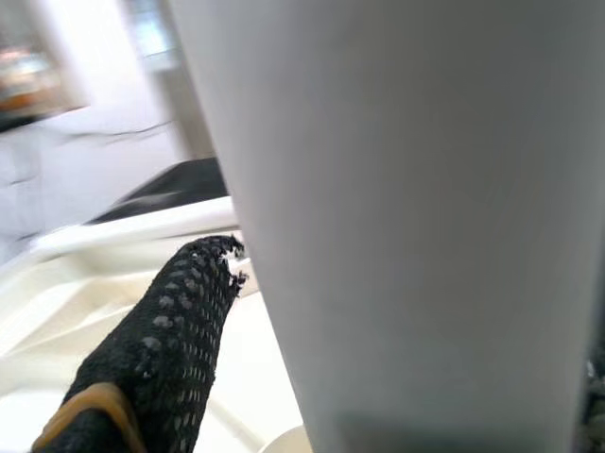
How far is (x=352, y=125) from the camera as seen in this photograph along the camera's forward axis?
46mm

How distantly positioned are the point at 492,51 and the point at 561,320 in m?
0.042

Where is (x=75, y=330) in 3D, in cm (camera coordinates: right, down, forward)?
(-17.4, 8.2, 28.2)

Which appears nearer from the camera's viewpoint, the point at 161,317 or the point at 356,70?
the point at 356,70

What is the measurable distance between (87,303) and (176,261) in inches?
11.96

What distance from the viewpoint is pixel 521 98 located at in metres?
0.042

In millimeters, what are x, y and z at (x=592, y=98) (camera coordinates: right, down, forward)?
(33, -14, 44)

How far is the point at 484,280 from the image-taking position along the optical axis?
0.169ft

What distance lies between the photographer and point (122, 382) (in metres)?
0.059

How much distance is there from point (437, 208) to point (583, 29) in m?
0.024

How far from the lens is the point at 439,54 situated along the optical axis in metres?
0.041

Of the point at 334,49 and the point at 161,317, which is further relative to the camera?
the point at 161,317

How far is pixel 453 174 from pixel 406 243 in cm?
1.1

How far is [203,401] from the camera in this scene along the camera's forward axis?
66mm

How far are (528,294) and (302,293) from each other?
0.107 ft

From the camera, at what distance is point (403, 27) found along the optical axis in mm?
40

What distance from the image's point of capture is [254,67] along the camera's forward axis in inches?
1.83

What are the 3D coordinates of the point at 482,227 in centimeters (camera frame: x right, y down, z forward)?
(2.2, 0.1, 4.8)

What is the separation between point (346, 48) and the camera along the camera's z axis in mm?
42
